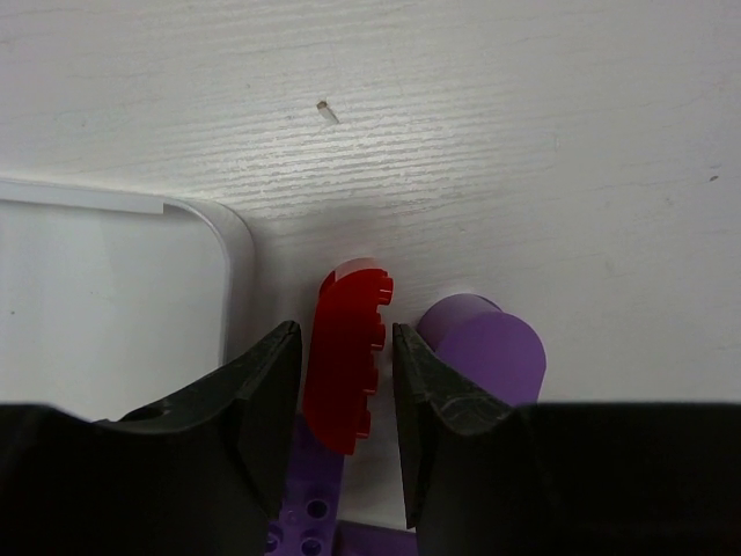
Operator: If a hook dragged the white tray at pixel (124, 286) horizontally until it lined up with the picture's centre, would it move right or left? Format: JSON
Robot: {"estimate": "right"}
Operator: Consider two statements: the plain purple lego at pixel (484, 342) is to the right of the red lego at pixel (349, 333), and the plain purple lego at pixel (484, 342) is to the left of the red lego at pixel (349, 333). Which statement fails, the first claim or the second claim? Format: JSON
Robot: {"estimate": "the second claim"}
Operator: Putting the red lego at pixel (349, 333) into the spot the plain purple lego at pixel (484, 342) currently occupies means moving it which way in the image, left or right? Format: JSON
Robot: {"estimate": "right"}
